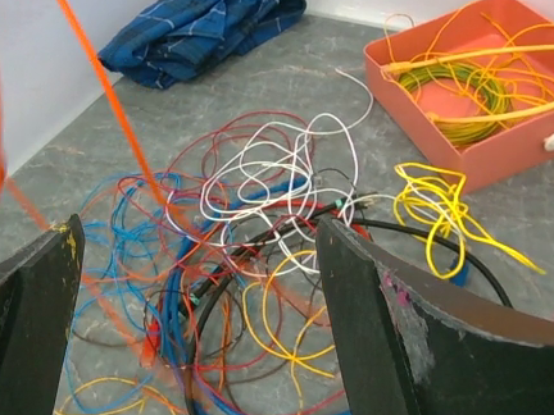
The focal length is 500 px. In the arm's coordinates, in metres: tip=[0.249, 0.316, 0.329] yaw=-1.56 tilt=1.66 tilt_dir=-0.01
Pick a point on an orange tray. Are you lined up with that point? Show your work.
Orange tray: at (521, 146)
Spot straight below the gripper: below the image
Offset right in the image ≈ 0.230 m
Offset up in the image ≈ 0.245 m
Image right, in the arm's axes = (cos(yaw), sin(yaw)) = (cos(-1.56), sin(-1.56)) = (0.011, -1.000)
Image up, in the arm's axes = (-sin(yaw), cos(yaw)) = (1.000, 0.011)
Move = offset right × image right + offset up × image up = 0.230 × (0.011, -1.000) + 0.245 × (1.000, 0.011) = (0.248, -0.227) m
New position = tip + move = (0.249, 0.316) + (0.248, -0.227) = (0.497, 0.089) m
Distance to move = √(0.248² + (-0.227)²) = 0.336 m
Lined up (within 0.02 m)? 0.336 ≥ 0.02, so no
